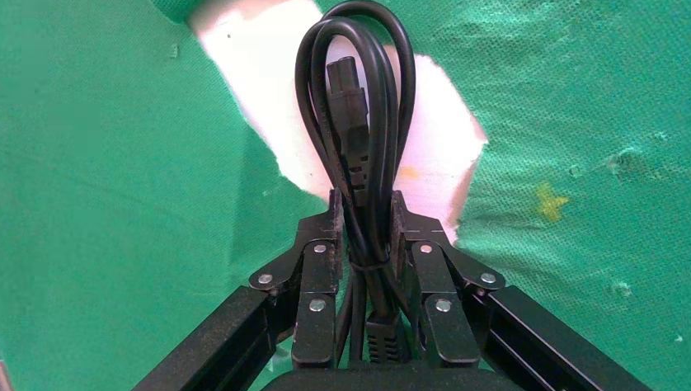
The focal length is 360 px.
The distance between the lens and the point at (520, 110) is 140 millimetres.
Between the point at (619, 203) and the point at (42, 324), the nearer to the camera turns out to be the point at (619, 203).
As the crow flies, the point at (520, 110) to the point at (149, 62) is 182 millimetres.
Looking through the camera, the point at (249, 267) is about 205 millimetres away.
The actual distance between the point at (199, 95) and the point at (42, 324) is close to 256 millimetres.
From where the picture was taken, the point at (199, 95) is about 185 millimetres away.
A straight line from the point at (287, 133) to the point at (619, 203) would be 144 millimetres long.
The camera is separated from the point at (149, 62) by 189 millimetres.
